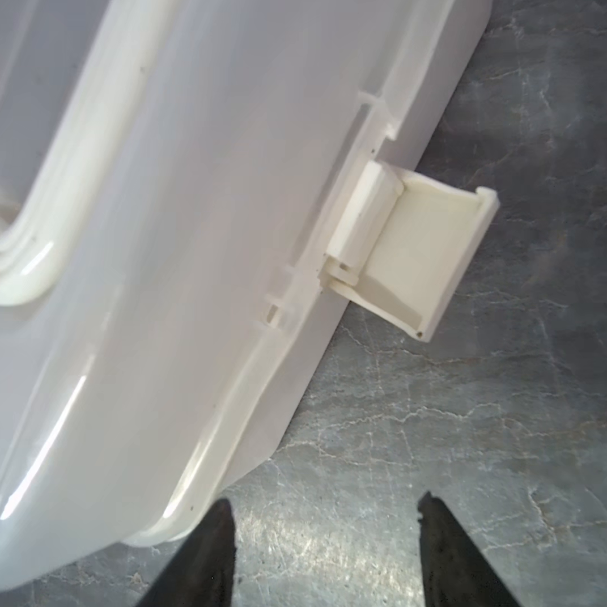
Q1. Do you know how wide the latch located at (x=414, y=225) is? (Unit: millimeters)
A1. 41mm

